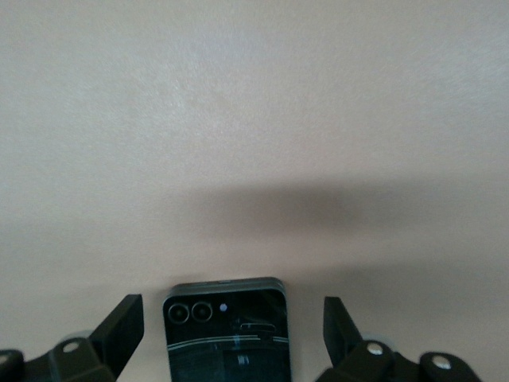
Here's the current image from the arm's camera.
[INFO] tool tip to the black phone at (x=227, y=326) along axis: 1.0 cm
